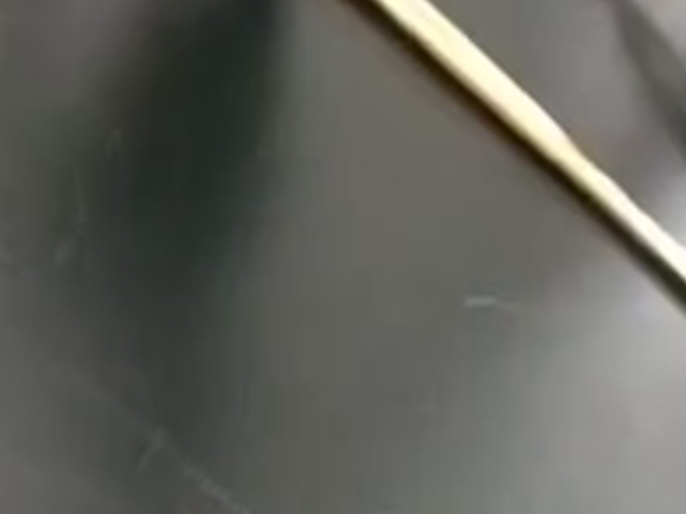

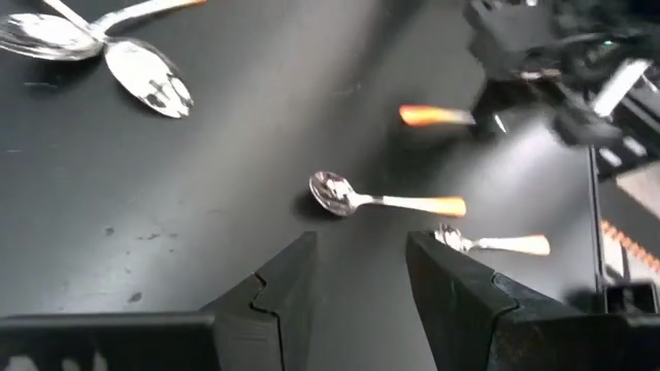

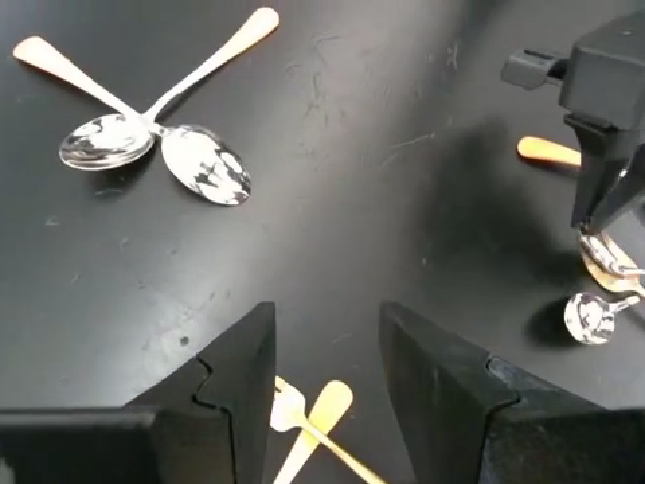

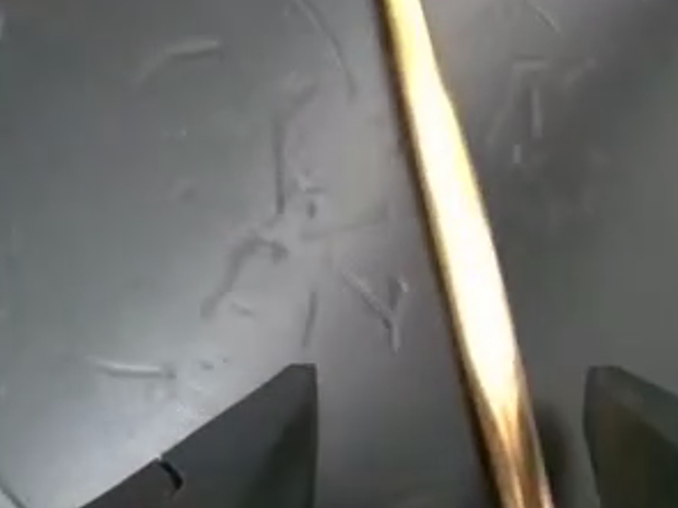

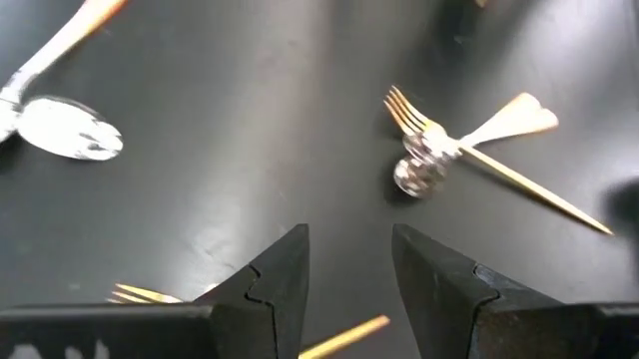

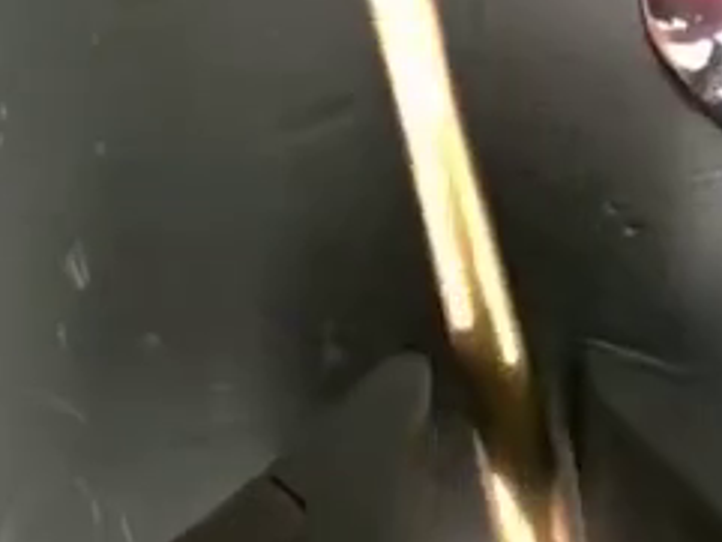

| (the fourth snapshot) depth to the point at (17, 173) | 12.1 centimetres |
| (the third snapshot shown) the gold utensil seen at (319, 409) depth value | 25.7 centimetres |
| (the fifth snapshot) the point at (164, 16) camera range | 29.1 centimetres |
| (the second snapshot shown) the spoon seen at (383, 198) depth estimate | 30.2 centimetres |
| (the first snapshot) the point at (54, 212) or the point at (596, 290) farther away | the point at (596, 290) |
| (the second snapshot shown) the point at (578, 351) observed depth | 4.2 centimetres |
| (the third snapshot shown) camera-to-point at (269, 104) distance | 32.5 centimetres |
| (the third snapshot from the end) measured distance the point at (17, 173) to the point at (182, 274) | 3.1 centimetres |
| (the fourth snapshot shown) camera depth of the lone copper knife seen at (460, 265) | 12.0 centimetres |
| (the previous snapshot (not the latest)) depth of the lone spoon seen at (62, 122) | 23.8 centimetres |
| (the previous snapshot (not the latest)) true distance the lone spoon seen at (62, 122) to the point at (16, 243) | 9.1 centimetres |
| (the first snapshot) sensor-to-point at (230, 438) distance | 23.4 centimetres |
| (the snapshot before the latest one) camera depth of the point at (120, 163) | 24.7 centimetres |
